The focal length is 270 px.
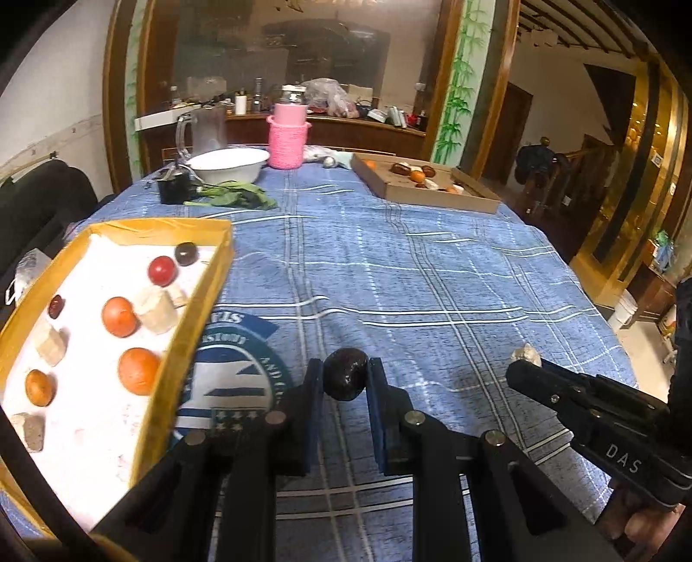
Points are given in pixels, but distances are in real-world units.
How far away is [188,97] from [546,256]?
1428mm

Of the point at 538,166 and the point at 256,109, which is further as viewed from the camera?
the point at 538,166

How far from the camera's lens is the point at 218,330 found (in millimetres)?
197

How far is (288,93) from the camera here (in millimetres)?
397

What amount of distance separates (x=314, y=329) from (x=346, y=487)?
0.123m

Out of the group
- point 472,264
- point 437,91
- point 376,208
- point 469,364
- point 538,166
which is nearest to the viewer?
point 469,364

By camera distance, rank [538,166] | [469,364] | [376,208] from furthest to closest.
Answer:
[538,166] → [376,208] → [469,364]

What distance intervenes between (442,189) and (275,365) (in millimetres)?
472

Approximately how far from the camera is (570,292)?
317 millimetres

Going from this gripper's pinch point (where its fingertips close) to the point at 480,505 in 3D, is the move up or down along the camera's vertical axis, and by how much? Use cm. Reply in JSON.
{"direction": "down", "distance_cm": 2.3}

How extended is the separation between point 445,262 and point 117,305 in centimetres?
35.7

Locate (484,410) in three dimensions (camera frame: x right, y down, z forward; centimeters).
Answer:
(11.0, 8.8, 17.4)

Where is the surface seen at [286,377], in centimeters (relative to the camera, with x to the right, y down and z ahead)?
(-4.0, 5.6, 17.9)

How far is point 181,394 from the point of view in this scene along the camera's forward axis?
152 mm

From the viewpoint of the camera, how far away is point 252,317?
213mm

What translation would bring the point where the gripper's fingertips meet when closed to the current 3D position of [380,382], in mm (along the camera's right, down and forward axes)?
(15, -2, -31)

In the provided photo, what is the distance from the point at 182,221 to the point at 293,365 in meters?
0.199

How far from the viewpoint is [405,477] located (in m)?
0.134

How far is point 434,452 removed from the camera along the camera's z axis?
62mm

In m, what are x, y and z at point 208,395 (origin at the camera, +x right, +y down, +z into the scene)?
(-0.092, 0.067, 0.157)

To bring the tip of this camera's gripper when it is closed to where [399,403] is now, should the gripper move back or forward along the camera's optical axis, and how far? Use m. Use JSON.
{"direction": "back", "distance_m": 0.045}

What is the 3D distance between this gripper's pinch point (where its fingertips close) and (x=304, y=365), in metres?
0.066

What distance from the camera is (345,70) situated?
86.8cm

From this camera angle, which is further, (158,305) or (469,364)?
(469,364)

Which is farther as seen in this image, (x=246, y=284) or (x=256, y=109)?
(x=256, y=109)

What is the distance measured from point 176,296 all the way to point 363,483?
0.678 ft

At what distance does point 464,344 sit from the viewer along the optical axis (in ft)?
0.734
